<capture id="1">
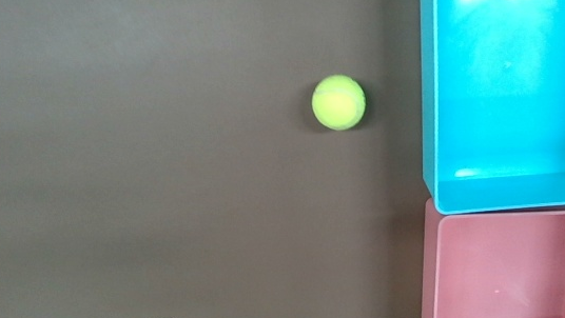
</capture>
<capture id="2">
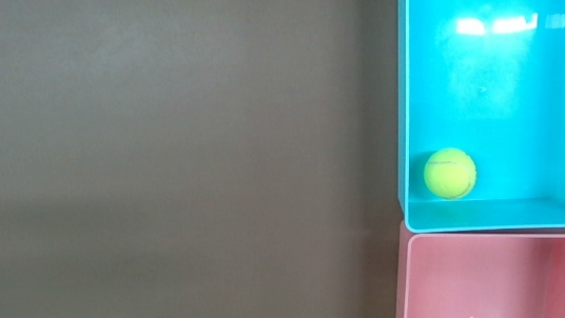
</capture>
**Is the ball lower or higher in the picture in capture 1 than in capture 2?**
Higher

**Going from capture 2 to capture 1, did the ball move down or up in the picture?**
Up

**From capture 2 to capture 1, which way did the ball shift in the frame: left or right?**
Left

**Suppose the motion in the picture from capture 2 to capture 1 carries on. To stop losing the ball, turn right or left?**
Left

